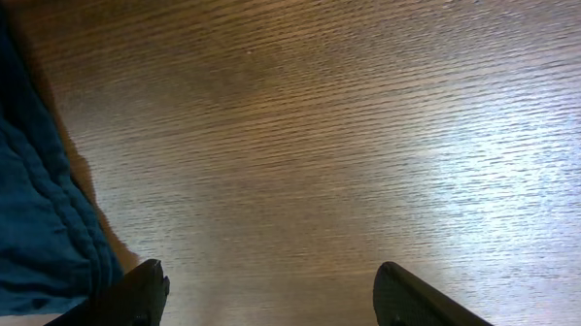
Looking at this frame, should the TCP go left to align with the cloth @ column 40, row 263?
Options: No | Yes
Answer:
Yes
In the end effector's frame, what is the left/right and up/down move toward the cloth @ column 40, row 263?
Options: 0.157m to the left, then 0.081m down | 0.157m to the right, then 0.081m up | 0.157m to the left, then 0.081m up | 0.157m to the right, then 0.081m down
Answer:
0.157m to the left, then 0.081m down
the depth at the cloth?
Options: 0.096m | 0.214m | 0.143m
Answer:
0.214m
